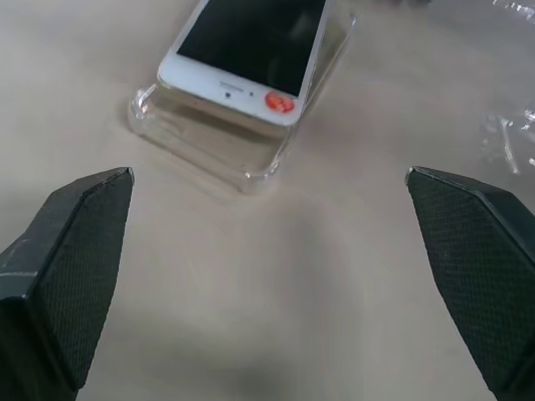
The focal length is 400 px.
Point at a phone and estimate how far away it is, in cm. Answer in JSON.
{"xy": [242, 55], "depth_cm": 15.8}
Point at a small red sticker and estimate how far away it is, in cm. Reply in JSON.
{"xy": [281, 104], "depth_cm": 14.6}
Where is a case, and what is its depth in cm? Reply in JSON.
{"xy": [245, 158], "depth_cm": 14.3}
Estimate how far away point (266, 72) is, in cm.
15.5
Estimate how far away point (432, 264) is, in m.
0.091
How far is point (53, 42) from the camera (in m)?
0.155
